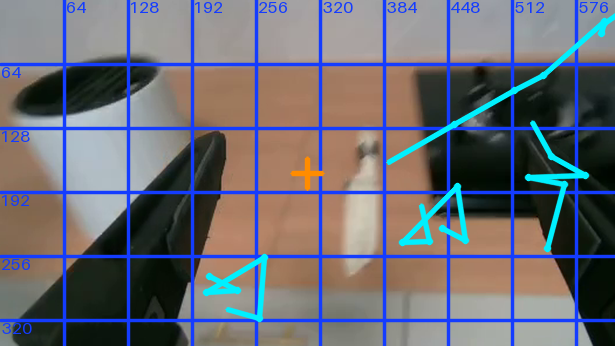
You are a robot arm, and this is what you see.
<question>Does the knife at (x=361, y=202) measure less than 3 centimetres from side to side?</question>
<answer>nope</answer>
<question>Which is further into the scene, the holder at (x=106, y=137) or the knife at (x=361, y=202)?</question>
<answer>the knife</answer>
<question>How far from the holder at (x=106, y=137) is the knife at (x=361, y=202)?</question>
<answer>28.7 centimetres</answer>
